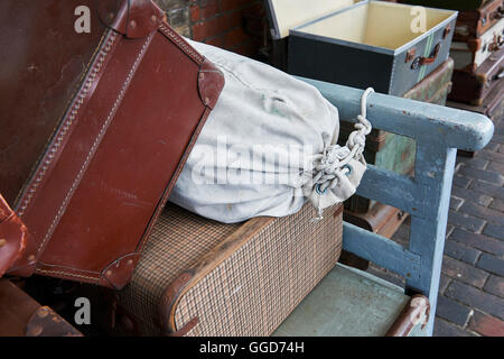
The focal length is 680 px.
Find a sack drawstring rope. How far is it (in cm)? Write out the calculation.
Position in the image: (341, 155)
Edges: (316, 219), (373, 90)
Size in the image = √((373 − 316)² + (219 − 90)²) = 141 px
Physical size ≈ 26.0 cm
Depth = focal length × physical size / size in the image = 680 × 26.0 / 141 = 125.4 cm
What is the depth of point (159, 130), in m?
1.153
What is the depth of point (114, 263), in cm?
117.0
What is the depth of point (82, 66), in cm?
103.3
